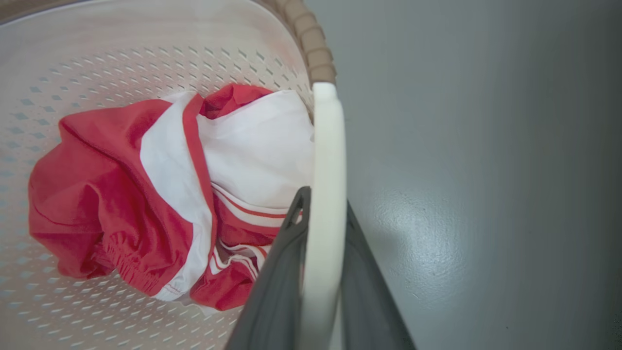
[request] Report the depth value at the surface at (471, 184). Measure in centimeters. A rough figure will do.
[reply] 21 cm
[request] I'm wondering how far the surface at (168, 45) is from the surface at (199, 24). Measure in centimeters. A rough figure will do.
[reply] 3 cm
[request] If I'm looking through this camera, how far away is the surface at (423, 273)? Measure in centimeters. A rough figure will do.
[reply] 21 cm
